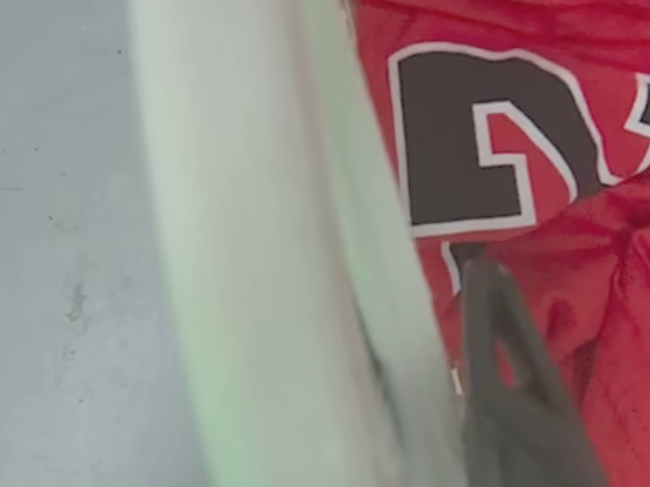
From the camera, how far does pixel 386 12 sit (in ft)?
0.732

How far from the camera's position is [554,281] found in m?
0.208

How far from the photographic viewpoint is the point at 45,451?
0.245 m

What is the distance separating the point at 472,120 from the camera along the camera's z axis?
0.685 feet

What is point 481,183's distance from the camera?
20.4cm

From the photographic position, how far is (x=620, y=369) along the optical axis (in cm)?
20.0

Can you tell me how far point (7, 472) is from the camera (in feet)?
0.801

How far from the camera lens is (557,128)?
8.01 inches
